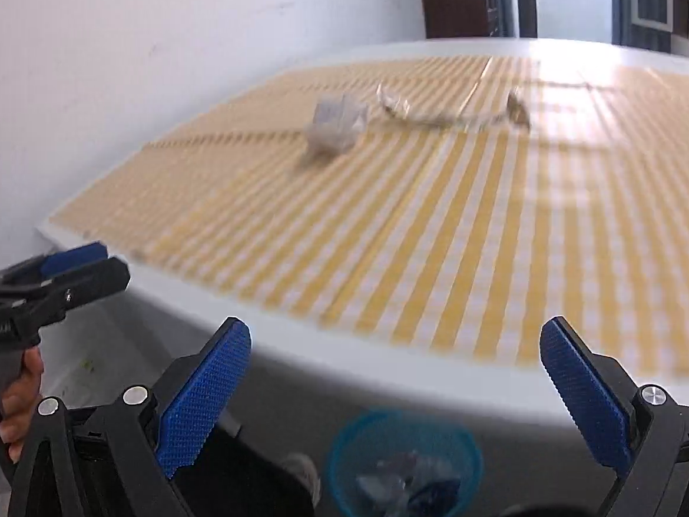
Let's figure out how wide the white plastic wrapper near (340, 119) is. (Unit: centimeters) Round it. roughly 6 cm
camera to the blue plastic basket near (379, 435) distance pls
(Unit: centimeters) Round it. roughly 63 cm
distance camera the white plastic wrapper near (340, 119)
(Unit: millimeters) roughly 359 mm
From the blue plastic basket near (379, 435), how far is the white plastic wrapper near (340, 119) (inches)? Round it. roughly 24 in
